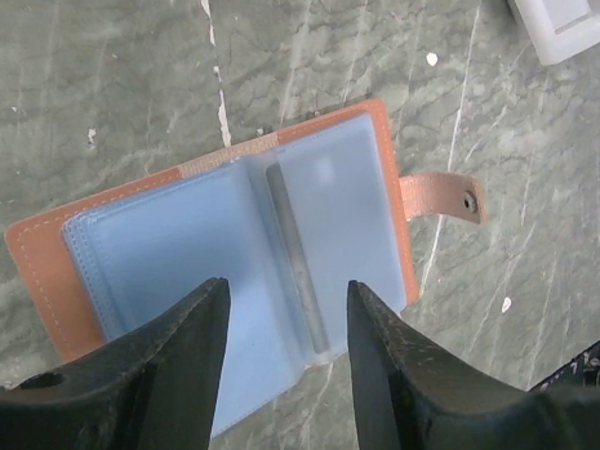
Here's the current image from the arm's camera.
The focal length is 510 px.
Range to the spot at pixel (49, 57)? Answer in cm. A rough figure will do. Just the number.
16
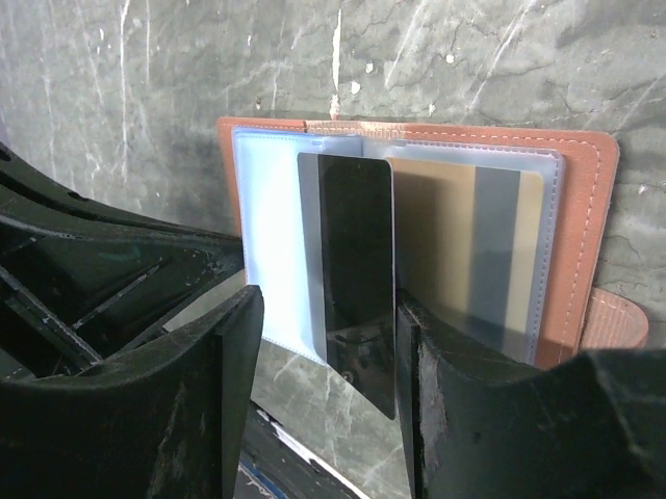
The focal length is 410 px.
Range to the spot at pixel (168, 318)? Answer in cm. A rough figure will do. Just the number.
19
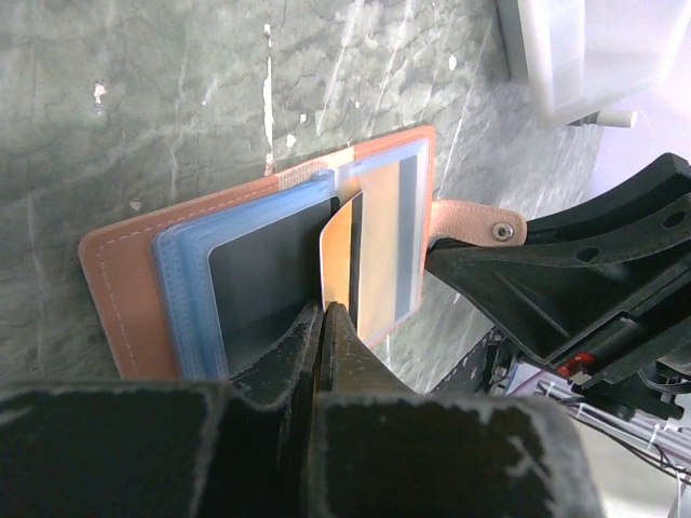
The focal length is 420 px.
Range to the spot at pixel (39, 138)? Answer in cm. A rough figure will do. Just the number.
8
